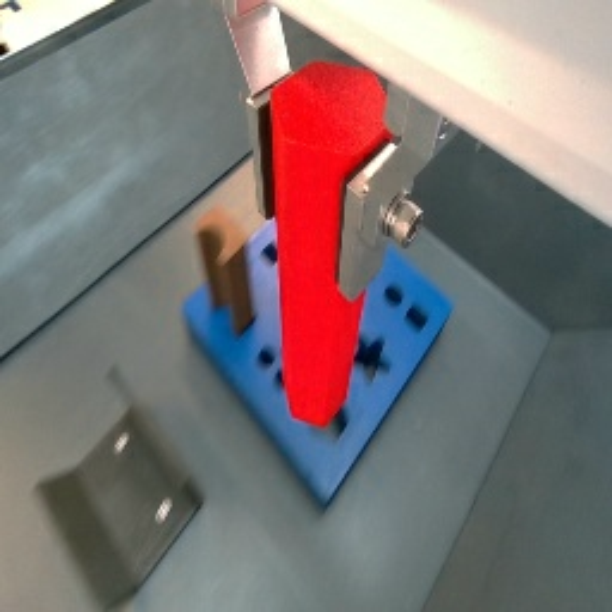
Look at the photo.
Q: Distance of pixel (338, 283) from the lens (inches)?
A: 5.7 inches
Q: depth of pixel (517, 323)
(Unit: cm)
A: 49.1 centimetres
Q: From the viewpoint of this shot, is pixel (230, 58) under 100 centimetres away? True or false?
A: true
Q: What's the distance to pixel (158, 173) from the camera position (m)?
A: 0.537 metres
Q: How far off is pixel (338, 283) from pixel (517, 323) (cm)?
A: 44.2 centimetres
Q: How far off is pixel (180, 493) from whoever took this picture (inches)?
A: 15.2 inches
